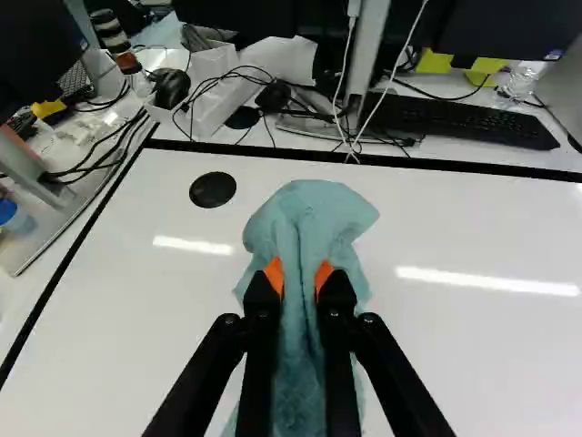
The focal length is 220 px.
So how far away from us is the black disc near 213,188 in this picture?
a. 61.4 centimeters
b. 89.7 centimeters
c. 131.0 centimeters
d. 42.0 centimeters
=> d
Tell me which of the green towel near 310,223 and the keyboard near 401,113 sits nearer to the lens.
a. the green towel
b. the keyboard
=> a
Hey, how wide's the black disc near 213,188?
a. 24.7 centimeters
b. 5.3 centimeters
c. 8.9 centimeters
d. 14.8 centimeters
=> c
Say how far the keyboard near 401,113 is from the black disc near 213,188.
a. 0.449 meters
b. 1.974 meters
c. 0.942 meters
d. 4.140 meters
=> a
